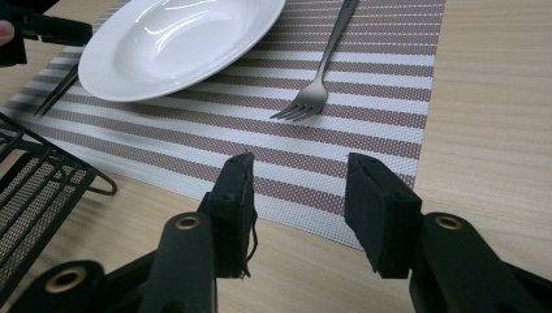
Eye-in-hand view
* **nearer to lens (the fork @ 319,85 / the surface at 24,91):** fork @ 319,85
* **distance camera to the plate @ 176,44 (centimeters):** 29.8
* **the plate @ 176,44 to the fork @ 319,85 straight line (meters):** 0.174
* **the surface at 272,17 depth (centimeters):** 22.1
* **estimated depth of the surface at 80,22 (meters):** 0.312
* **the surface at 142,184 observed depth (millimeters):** 210
